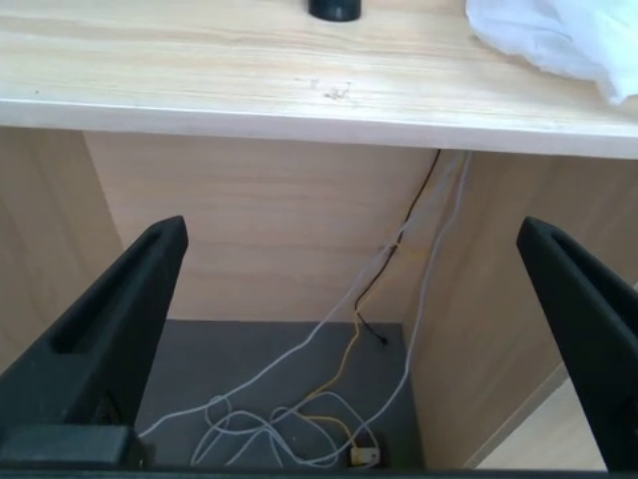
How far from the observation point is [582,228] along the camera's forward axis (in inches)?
20.90

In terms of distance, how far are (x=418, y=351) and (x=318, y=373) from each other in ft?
0.879

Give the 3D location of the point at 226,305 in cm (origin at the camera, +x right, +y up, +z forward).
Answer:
(-26.3, -18.6, 122.3)

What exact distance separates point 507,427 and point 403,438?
44.8 cm

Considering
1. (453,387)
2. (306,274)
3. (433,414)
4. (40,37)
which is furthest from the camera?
(306,274)

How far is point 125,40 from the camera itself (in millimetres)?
371

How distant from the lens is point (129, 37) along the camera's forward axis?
37.4 cm

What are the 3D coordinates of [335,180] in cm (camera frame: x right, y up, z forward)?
(3.1, 12.1, 92.2)

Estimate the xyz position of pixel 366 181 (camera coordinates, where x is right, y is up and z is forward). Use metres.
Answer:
(0.094, 0.119, 0.922)

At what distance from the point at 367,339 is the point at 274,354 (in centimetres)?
26.2

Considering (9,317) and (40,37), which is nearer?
(40,37)

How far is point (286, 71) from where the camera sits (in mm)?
347

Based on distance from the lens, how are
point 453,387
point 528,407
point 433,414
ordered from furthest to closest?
point 433,414
point 453,387
point 528,407

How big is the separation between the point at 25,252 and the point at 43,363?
2.342 feet

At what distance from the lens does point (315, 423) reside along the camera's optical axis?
3.558 feet

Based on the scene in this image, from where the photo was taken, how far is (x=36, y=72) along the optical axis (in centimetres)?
33.8

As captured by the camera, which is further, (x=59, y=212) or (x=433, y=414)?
(x=433, y=414)

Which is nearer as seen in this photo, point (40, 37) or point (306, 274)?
point (40, 37)

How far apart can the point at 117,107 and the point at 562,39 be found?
34.1 centimetres

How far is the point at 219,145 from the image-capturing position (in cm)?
85.9

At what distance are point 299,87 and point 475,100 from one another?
13.3cm

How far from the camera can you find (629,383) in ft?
0.284

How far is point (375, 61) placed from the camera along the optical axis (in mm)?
362
